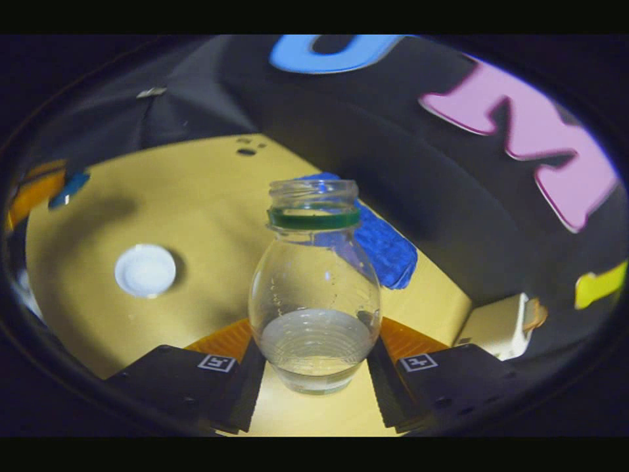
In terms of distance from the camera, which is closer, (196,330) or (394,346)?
(394,346)

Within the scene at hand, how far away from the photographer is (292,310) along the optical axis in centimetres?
8.3

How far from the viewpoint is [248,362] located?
0.079m

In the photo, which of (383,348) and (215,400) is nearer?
(215,400)

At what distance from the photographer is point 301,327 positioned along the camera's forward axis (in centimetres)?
8.2

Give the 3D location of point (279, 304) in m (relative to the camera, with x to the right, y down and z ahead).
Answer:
(-0.015, 0.032, 0.085)

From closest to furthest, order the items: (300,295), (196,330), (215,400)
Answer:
(215,400) → (300,295) → (196,330)

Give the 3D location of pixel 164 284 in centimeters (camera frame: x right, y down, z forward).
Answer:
(-17.5, 5.9, 20.2)

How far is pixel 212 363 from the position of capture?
0.220ft

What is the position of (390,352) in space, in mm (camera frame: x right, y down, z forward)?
(37, 61, 84)

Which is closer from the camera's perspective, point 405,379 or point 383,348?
point 405,379

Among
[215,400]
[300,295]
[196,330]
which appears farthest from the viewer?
[196,330]

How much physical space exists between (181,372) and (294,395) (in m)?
0.176

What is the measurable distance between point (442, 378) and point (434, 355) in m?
0.018

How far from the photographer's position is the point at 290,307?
3.27 inches

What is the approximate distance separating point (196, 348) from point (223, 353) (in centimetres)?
1.6

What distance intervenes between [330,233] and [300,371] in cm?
7.6

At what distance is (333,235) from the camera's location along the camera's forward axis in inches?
3.26

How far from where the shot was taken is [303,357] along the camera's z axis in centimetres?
8.3

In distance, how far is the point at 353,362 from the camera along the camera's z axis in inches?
3.44

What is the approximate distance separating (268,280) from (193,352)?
0.054 metres

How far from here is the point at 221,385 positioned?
0.054 metres

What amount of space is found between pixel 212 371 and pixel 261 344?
0.031 m
